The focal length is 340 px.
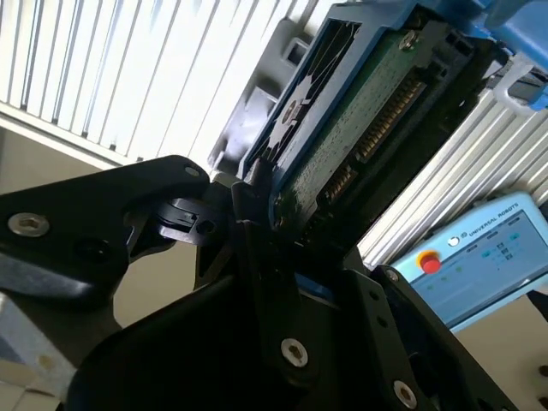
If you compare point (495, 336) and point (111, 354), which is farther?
point (495, 336)

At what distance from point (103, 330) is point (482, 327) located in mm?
2417

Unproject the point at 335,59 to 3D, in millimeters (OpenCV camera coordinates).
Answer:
(24, -55, 129)

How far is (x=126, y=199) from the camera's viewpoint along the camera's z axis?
0.09 metres

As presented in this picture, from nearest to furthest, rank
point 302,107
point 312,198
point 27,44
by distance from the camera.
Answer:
point 312,198
point 302,107
point 27,44

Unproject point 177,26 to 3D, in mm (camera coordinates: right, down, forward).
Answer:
(-114, -214, 406)

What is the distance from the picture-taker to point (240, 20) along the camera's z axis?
15.83 inches

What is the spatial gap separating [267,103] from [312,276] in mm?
365

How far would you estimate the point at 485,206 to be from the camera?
495 millimetres

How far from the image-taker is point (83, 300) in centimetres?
6.4

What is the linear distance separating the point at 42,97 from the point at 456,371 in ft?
1.79

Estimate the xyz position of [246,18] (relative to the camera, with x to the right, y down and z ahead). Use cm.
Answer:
(-3.1, -22.1, 40.1)

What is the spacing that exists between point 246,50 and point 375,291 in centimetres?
39.1

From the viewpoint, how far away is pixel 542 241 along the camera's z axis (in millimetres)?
540

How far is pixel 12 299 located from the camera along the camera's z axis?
61 millimetres

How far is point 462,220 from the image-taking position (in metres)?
0.51

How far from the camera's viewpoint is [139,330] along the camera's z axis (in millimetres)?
64

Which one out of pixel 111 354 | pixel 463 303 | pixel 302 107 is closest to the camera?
pixel 111 354

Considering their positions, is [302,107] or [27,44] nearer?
[302,107]

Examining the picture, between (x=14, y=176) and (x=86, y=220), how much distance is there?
5.803 feet

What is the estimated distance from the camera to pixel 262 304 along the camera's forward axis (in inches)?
2.94

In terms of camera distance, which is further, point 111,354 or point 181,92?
point 181,92

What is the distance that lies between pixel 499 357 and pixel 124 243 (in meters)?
2.72
